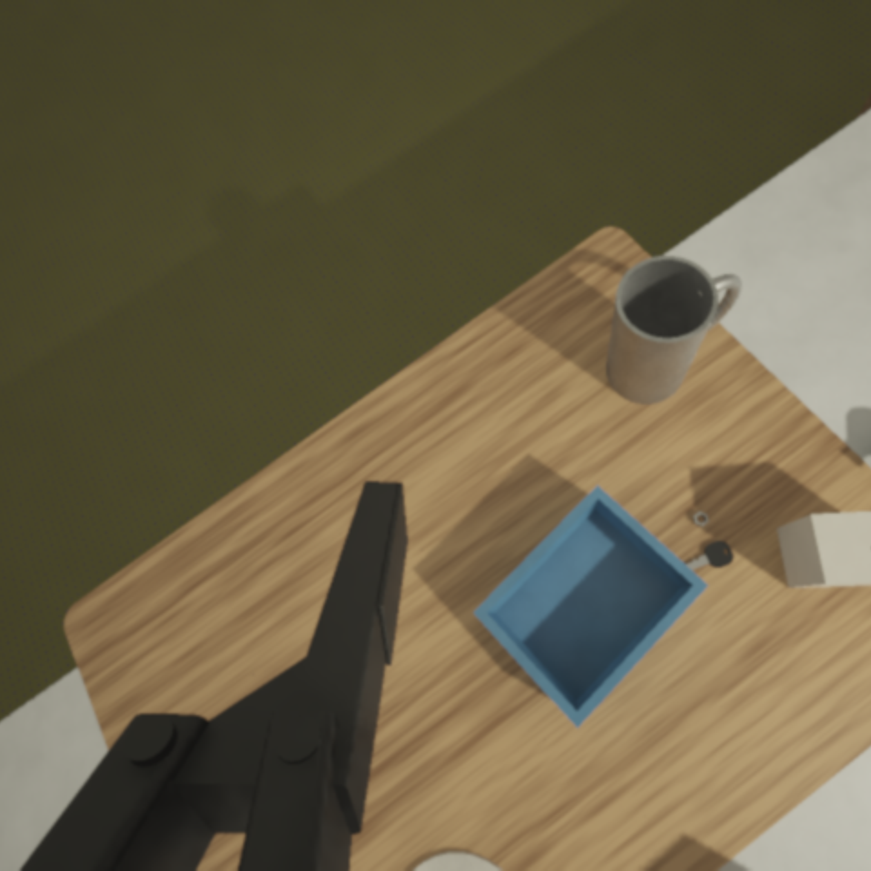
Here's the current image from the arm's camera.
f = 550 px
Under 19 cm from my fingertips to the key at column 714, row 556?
no
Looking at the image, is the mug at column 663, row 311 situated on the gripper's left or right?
right
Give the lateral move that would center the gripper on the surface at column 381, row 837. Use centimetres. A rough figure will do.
left: 10
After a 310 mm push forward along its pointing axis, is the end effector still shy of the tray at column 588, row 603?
no
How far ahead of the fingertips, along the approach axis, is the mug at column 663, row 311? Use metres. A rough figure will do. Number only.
0.33
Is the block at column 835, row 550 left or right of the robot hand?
right
